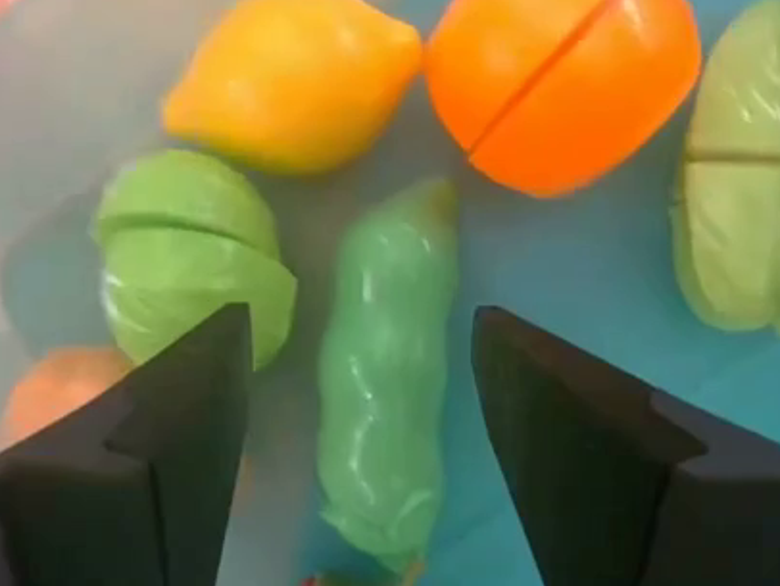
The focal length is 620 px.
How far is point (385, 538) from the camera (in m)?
0.133
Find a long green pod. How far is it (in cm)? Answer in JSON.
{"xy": [383, 390], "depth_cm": 13.3}
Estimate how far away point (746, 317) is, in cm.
12.8
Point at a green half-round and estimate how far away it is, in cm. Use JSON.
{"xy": [195, 258], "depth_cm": 13.1}
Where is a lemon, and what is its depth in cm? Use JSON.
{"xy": [289, 75], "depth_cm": 13.5}
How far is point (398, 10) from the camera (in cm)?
17.2
